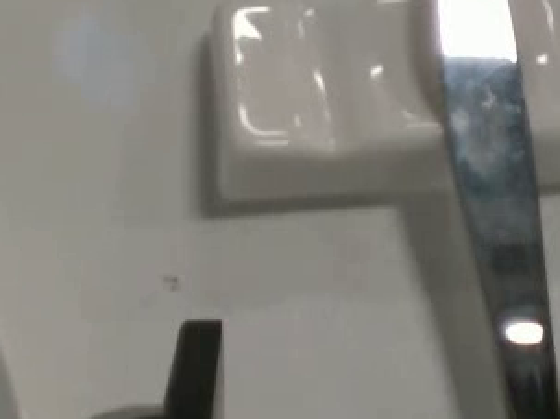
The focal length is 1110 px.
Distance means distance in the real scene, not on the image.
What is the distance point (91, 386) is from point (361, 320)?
0.054 metres

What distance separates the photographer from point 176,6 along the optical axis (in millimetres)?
242

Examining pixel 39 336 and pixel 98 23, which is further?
pixel 98 23

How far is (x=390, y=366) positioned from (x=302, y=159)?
44 millimetres

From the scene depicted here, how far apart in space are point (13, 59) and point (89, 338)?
63 mm

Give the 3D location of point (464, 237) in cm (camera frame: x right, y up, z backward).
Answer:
(3.8, -0.6, -22.9)

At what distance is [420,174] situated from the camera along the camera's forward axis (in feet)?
0.734

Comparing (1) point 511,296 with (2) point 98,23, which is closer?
(1) point 511,296

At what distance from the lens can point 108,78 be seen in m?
0.234

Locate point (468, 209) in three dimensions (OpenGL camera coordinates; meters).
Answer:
(0.036, 0.000, -0.215)

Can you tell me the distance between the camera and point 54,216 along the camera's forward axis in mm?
223

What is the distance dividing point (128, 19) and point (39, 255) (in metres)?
0.056

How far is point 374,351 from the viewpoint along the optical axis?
22.0 cm

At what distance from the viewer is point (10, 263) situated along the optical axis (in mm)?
219

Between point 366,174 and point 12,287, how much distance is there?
7.3 centimetres

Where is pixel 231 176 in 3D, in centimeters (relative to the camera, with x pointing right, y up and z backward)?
(-0.9, 0.7, -21.8)

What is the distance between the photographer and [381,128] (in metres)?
0.216

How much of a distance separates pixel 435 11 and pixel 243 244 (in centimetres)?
6.1

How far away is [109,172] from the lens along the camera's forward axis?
8.94 inches

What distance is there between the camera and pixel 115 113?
0.761ft

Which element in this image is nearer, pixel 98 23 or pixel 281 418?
pixel 281 418
